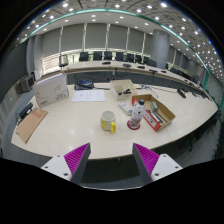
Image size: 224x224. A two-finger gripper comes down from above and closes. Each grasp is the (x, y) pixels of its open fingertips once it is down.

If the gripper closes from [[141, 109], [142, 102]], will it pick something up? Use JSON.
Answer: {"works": true}

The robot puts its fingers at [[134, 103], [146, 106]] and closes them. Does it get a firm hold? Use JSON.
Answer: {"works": true}

